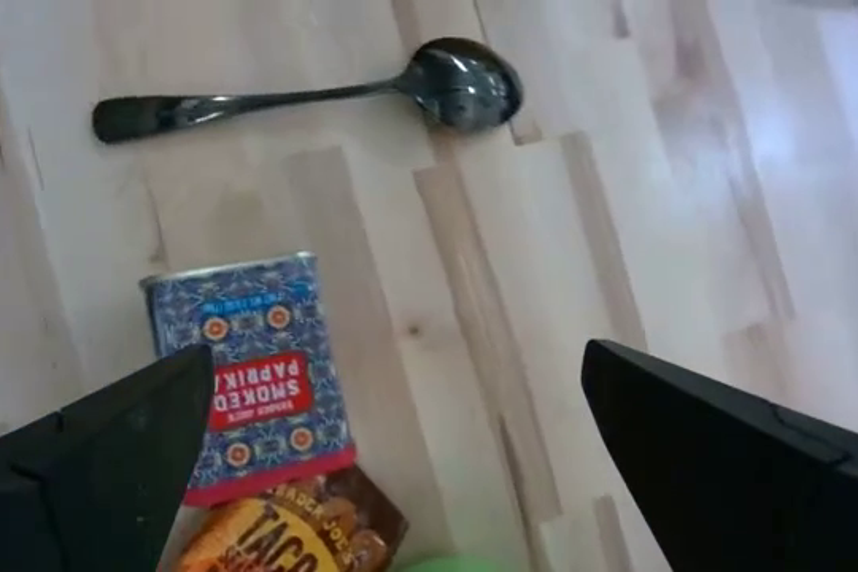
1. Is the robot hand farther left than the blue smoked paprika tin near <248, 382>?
No
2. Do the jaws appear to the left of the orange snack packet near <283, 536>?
No
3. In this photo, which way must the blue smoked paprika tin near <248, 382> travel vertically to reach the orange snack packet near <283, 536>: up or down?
Down
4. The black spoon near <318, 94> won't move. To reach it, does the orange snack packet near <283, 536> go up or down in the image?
Up
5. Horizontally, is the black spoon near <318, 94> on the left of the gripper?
Yes
